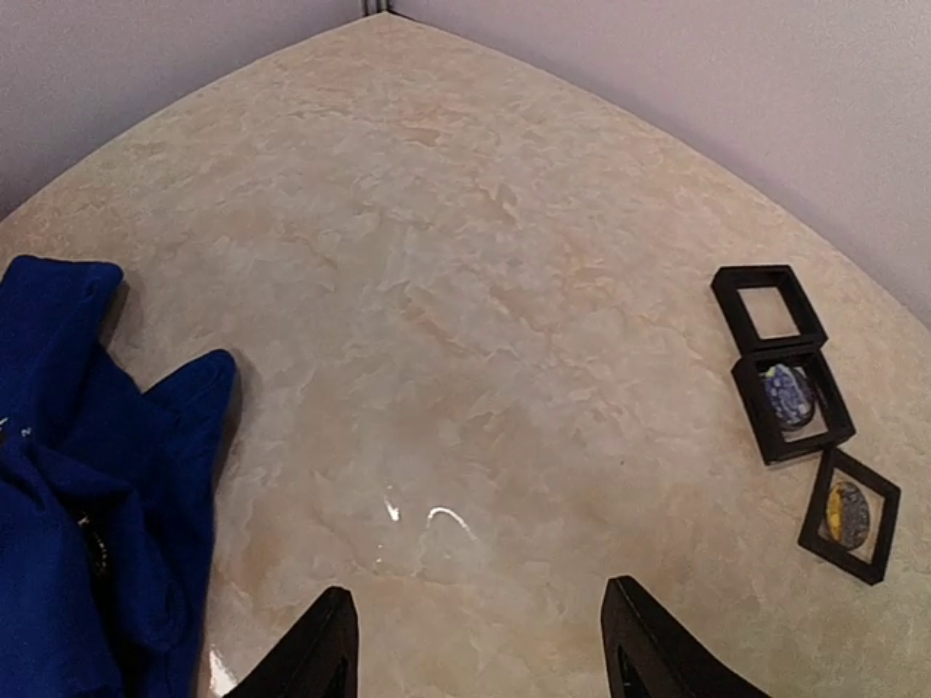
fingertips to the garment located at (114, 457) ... 10.8 inches
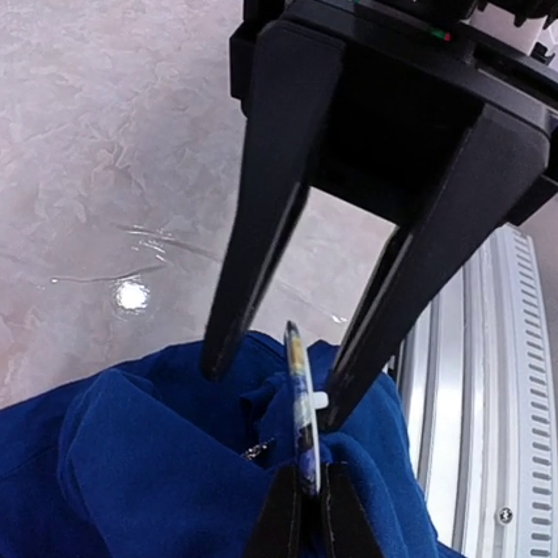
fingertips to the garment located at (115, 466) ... 2.5 inches
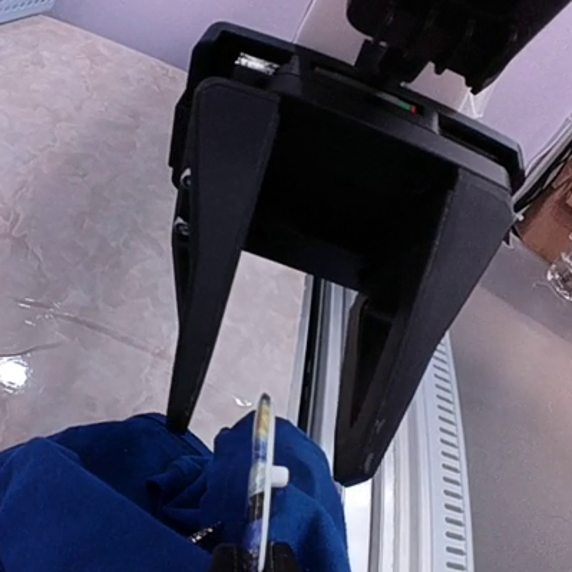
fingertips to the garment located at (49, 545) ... 2.5 inches
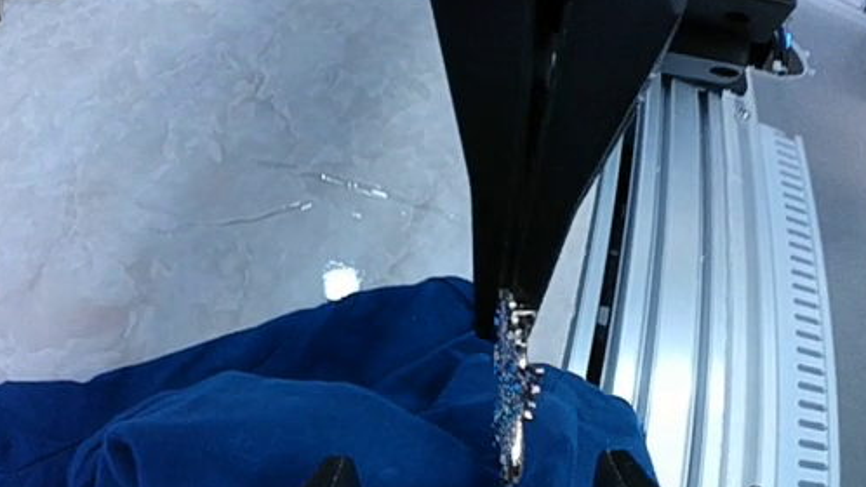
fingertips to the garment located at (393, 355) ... 6.0 inches
